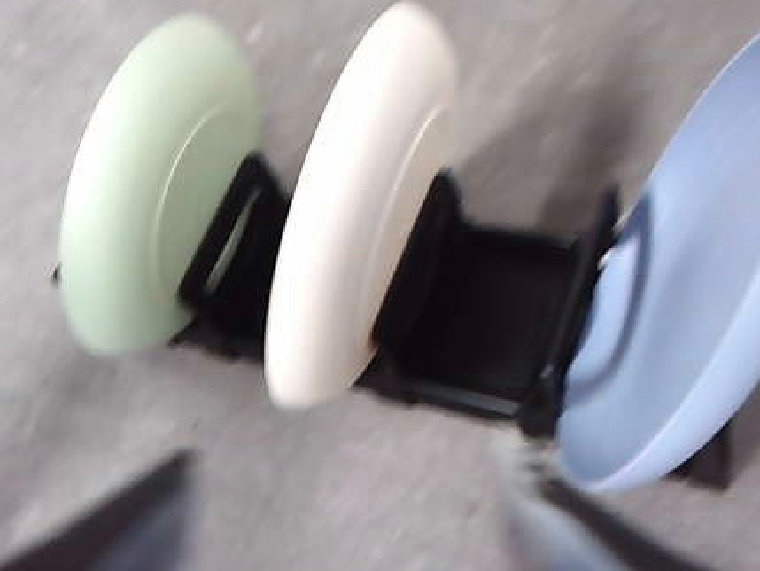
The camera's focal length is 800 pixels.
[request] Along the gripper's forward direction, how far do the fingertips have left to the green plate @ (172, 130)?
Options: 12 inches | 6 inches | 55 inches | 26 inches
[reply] 12 inches
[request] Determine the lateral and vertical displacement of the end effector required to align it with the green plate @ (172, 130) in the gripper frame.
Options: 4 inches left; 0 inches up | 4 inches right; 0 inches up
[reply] 4 inches left; 0 inches up
